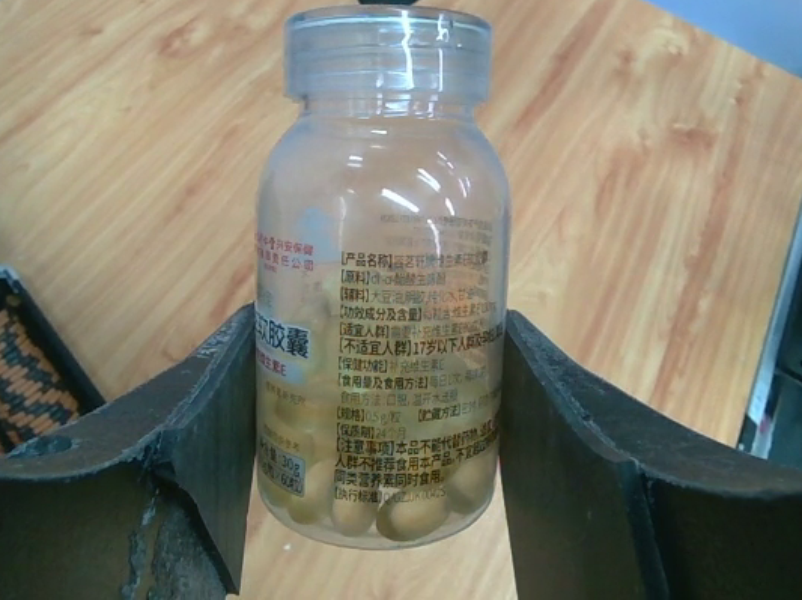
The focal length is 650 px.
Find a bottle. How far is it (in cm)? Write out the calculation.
Location: (384, 190)
Edge pixels: (382, 6), (382, 548)
Apparent size = 548 - 6 = 542 px
Physical size: about 9.2 cm
Depth = focal length * physical size / apparent size = 650 * 9.2 / 542 = 11.0 cm
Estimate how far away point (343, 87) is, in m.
0.110
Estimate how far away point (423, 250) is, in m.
0.109
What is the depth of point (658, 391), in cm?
47.8
